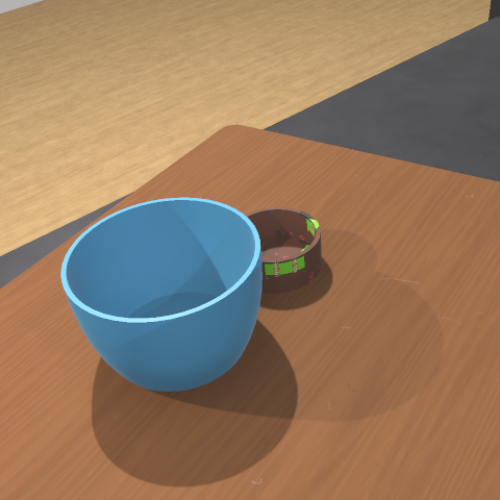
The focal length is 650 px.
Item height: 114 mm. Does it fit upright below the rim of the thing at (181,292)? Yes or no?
No

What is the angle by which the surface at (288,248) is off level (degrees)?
0

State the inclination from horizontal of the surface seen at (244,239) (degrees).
87

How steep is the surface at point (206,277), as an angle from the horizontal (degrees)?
70

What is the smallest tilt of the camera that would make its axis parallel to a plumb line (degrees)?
53

